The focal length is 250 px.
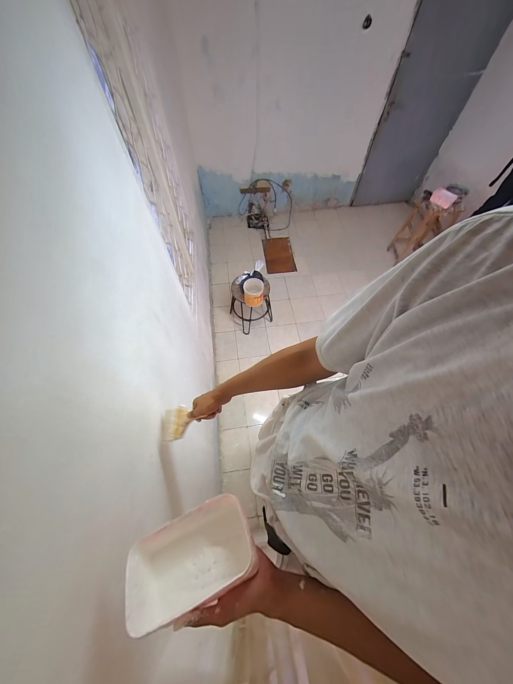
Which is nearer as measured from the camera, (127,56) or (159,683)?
(159,683)

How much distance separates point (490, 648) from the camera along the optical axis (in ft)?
0.476

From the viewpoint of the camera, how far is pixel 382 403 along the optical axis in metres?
0.244

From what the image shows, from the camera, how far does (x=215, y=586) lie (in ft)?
1.261

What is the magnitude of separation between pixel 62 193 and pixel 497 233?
95.6 centimetres

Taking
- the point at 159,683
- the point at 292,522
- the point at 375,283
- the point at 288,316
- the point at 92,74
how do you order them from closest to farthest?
the point at 375,283 < the point at 292,522 < the point at 159,683 < the point at 92,74 < the point at 288,316

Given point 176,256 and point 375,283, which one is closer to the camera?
point 375,283

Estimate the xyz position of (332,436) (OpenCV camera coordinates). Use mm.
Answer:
(100, 124, 324)

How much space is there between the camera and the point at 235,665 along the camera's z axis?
549 millimetres

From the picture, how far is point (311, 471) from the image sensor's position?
34.1 centimetres

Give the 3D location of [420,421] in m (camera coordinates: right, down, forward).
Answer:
(0.136, 0.066, 0.205)

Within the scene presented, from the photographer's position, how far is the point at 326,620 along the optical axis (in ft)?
1.127

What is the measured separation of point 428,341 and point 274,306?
235.8 cm

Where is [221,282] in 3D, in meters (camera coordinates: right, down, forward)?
(-0.393, -0.677, 2.792)

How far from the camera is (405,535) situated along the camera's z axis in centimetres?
20.0

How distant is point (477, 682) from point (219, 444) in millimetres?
1907

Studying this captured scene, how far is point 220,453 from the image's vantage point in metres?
1.875

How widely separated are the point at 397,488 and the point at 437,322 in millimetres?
145

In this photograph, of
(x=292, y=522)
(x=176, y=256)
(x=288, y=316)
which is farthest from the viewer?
(x=288, y=316)

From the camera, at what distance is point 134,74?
101.9cm

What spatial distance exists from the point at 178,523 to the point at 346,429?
324 mm

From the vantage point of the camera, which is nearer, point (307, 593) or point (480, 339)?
point (480, 339)

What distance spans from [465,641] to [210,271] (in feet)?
9.456
